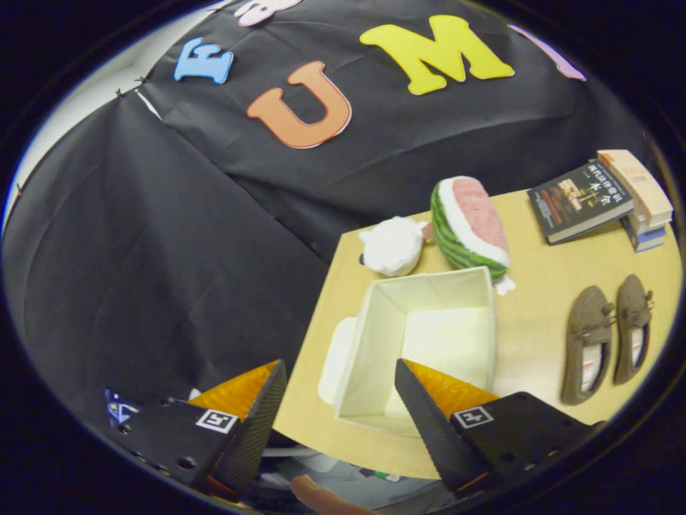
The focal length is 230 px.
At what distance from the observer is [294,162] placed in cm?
72.5

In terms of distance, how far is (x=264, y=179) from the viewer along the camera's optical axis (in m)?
0.78

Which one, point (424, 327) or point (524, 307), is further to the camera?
point (424, 327)

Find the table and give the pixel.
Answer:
(539, 322)

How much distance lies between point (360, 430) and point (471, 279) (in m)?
0.40

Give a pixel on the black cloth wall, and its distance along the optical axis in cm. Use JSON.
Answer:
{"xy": [168, 236], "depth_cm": 67.8}

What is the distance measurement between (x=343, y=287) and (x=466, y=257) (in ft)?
1.28

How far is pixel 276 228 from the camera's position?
950 millimetres

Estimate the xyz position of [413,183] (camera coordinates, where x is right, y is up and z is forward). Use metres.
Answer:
(0.232, 0.282, 0.703)

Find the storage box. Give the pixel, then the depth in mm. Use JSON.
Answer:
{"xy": [425, 344], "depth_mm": 408}

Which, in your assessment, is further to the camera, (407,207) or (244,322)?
(244,322)

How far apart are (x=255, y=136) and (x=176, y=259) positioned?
592 millimetres

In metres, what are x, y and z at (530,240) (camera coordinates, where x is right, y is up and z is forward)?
(0.440, 0.048, 0.404)

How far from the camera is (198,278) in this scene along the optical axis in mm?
765

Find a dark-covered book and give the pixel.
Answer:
(578, 200)

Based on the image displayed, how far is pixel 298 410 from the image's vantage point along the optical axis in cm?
44.3

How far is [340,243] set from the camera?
888 mm

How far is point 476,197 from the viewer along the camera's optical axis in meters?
0.42

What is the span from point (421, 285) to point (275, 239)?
0.73m

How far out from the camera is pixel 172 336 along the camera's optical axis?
69.2cm

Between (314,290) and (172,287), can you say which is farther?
(314,290)
